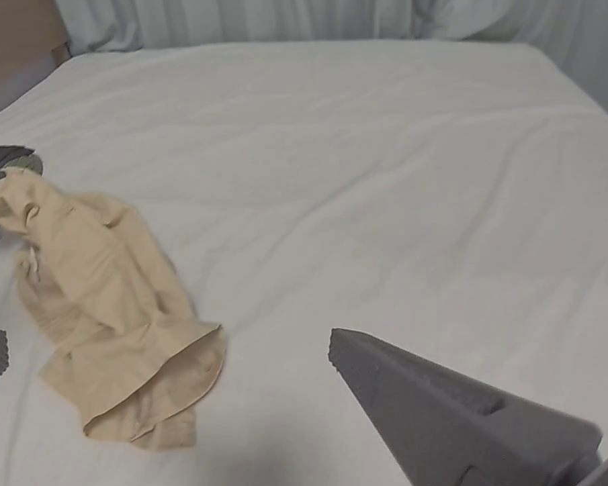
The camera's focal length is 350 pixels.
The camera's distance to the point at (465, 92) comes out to 85.7 centimeters.
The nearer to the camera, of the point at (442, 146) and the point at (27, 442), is the point at (27, 442).
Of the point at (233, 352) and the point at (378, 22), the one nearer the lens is the point at (233, 352).
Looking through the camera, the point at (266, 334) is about 41.8 centimeters away.
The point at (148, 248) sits 38.8 centimeters from the camera.
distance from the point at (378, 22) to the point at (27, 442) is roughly 145.1 centimeters
